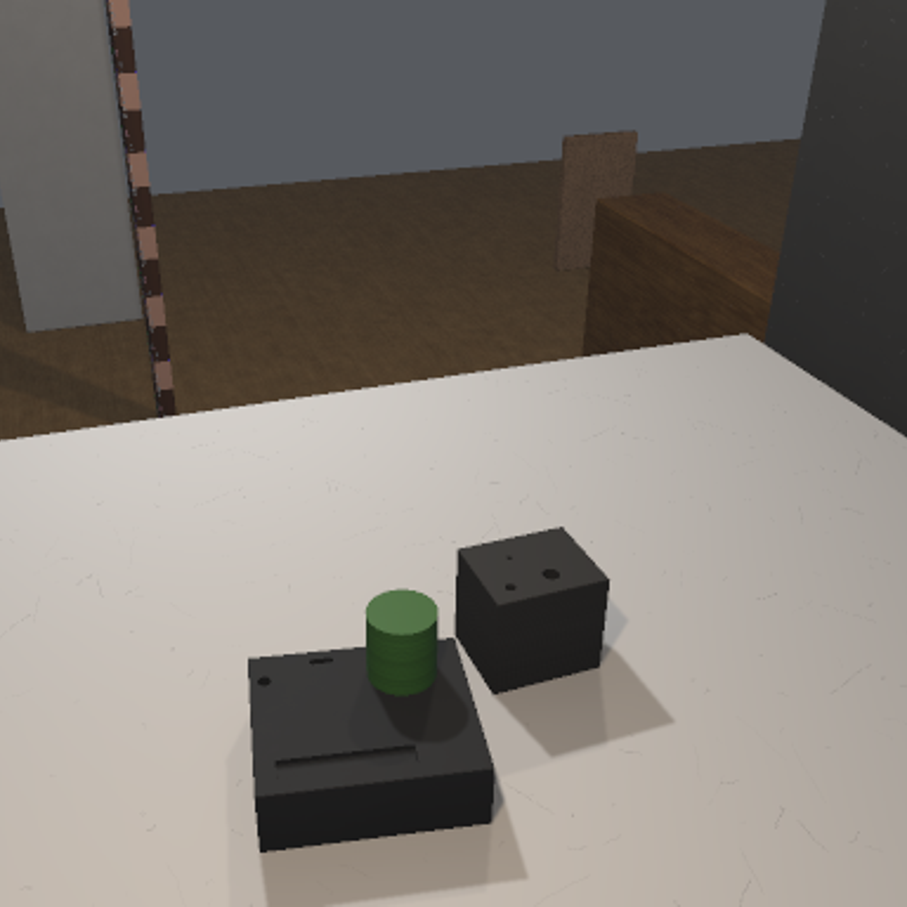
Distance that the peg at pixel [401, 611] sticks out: 4.7 cm
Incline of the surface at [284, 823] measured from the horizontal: 90°
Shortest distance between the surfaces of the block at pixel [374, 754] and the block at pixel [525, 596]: 2.3 cm
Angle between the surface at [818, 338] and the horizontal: 90°
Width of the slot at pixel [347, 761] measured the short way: 1.4 cm
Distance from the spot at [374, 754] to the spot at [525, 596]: 14.5 cm
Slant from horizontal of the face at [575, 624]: 90°
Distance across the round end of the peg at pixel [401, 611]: 4.4 cm
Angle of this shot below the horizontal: 30°
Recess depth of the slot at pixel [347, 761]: 0.3 cm
